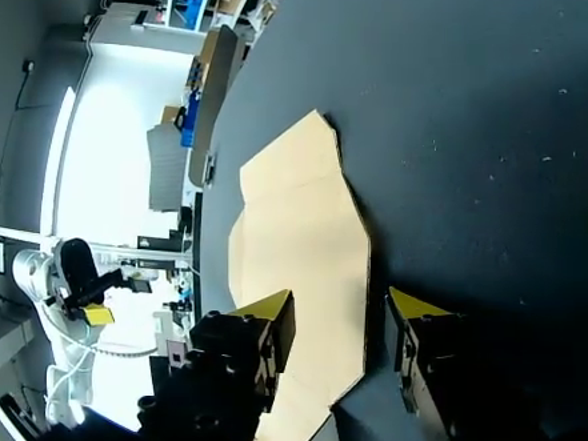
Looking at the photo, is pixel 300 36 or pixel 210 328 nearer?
pixel 210 328

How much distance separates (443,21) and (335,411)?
0.209 m

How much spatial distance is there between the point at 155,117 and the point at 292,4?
3.415 metres

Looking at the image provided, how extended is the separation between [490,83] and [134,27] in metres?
4.085

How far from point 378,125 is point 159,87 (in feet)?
12.332

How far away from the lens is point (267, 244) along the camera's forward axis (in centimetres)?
23.6

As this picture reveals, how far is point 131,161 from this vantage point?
9.662ft

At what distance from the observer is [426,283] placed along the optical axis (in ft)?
0.302

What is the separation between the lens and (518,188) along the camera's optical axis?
61 millimetres

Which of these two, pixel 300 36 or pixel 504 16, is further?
pixel 300 36

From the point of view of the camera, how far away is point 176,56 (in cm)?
298.3

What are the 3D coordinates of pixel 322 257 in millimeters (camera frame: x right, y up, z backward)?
(15, -21, -156)

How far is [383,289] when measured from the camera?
113 mm

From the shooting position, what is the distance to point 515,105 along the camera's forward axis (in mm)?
59

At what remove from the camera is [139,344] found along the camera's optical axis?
113.57 inches

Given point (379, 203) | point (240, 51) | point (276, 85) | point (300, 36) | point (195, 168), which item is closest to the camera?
point (379, 203)

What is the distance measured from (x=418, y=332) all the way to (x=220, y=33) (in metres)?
2.378

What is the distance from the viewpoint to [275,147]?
0.229m

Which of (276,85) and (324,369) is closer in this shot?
(324,369)

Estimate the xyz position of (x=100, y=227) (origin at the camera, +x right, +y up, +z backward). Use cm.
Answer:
(-233.4, -14.1, -278.6)

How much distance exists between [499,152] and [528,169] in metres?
0.012

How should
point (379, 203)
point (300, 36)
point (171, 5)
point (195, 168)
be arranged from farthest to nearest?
point (171, 5) > point (195, 168) > point (300, 36) > point (379, 203)

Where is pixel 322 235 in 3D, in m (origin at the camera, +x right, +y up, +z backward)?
(0.016, -0.008, -0.158)
